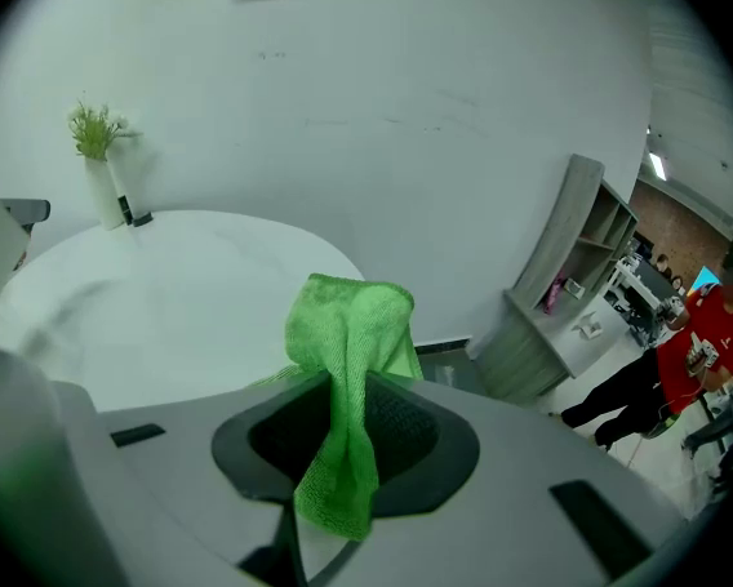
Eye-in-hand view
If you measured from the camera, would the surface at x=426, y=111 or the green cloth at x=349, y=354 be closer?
green cloth at x=349, y=354

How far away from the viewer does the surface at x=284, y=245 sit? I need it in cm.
24

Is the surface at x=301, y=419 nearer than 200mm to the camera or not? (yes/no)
yes

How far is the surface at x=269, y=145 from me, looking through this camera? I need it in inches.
13

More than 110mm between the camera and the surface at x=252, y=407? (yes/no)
no

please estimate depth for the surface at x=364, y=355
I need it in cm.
12

